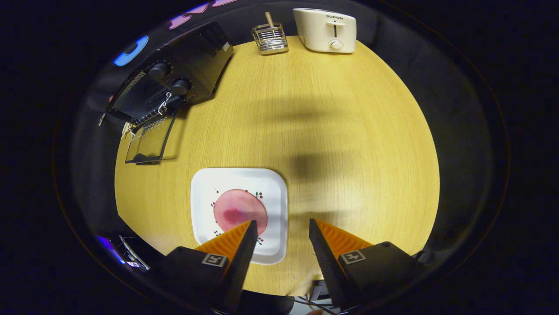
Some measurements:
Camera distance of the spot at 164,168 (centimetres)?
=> Approximately 23.8 cm.
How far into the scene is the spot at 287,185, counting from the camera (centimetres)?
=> Approximately 18.9 cm.
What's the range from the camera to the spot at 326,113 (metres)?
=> Approximately 0.199 m.
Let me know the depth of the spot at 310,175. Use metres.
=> Approximately 0.186 m.
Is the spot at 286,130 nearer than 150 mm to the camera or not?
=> Nope.
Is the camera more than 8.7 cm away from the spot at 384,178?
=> Yep.
